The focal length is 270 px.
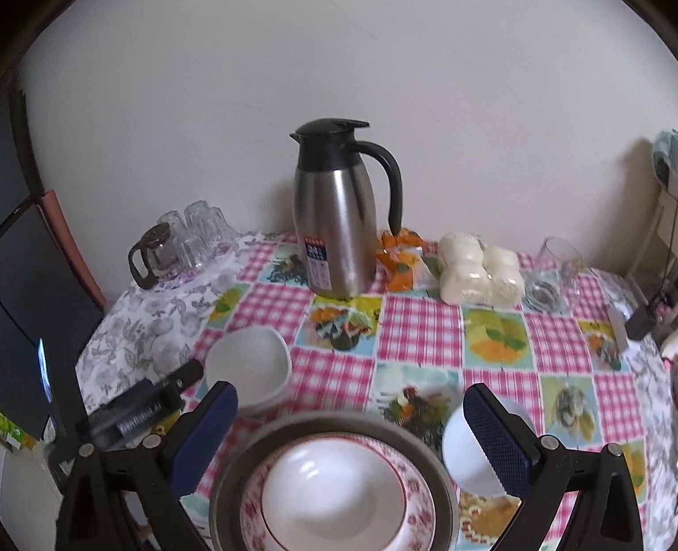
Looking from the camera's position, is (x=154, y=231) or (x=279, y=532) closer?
(x=279, y=532)

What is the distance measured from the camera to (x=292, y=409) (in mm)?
314

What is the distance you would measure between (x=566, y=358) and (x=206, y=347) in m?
0.585

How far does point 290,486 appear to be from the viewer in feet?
0.585

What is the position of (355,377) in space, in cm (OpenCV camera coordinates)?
(2.1, 13.5, 34.2)

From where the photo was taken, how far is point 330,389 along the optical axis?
0.332 metres

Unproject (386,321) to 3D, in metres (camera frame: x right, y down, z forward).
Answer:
(0.072, 0.070, 0.408)

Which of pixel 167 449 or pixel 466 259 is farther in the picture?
pixel 466 259

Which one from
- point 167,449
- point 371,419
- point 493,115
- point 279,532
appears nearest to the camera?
point 167,449

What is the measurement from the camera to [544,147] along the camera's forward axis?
37.9 centimetres

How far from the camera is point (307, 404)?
317mm

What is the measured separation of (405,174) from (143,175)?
2.360 ft

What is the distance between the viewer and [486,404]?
80mm

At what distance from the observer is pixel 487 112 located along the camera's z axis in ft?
1.250

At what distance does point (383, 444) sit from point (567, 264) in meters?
0.375

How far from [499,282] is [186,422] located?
0.422 m

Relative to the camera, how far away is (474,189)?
1.580ft

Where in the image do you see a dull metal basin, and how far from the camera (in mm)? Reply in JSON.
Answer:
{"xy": [440, 470], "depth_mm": 195}
